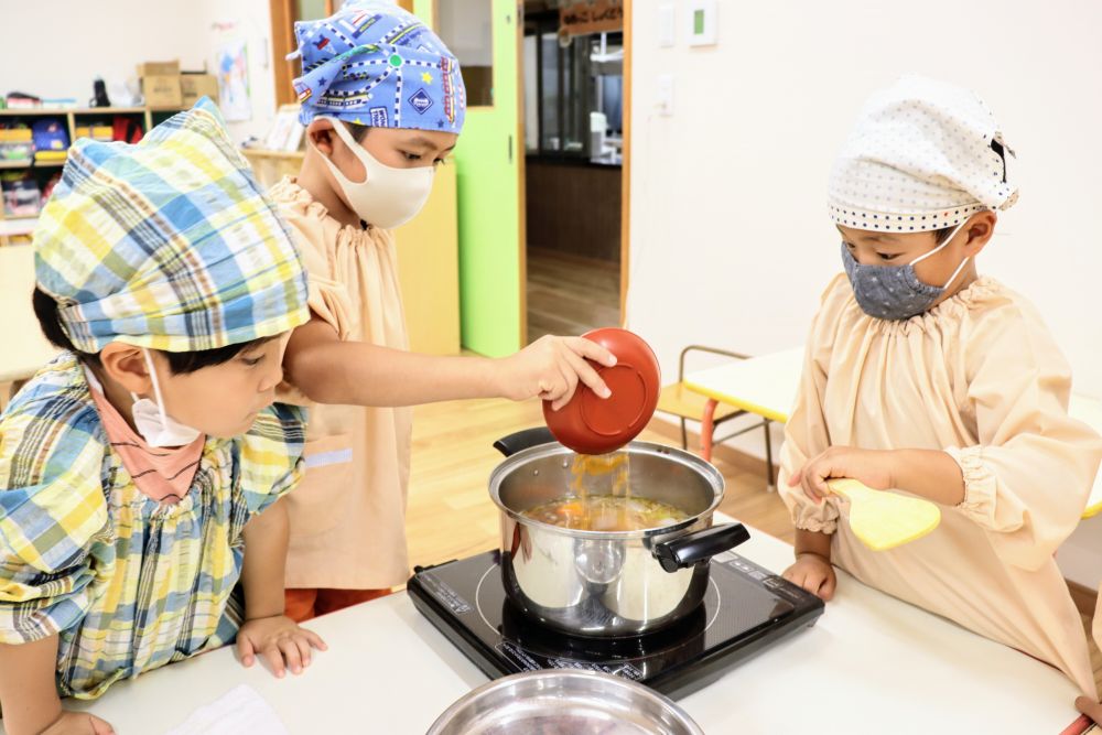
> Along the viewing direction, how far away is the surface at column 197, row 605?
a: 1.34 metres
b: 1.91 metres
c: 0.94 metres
a
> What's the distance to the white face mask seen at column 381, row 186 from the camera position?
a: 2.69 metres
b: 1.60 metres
b
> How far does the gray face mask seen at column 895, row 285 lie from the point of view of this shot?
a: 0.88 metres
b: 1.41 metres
b
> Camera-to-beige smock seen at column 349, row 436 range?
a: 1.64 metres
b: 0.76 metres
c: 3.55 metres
a
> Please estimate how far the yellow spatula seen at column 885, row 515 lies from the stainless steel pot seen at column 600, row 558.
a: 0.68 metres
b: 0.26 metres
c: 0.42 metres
b
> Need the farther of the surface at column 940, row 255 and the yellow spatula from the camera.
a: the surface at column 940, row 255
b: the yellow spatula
a
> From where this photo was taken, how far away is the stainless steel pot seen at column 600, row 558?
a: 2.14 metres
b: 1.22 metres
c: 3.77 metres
b
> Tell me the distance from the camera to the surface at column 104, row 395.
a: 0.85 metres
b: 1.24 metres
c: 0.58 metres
b
